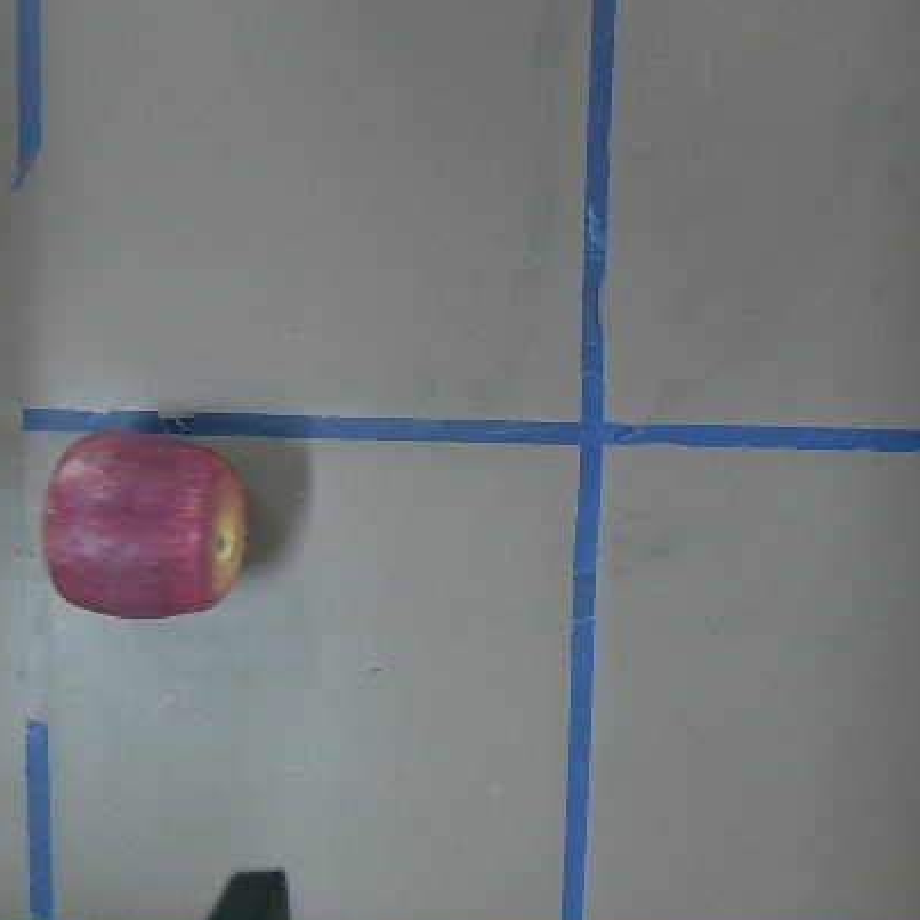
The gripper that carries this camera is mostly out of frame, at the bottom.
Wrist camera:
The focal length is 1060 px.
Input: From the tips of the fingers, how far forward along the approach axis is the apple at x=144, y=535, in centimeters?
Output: 24.8
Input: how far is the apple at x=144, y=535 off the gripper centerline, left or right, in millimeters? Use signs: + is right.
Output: -158
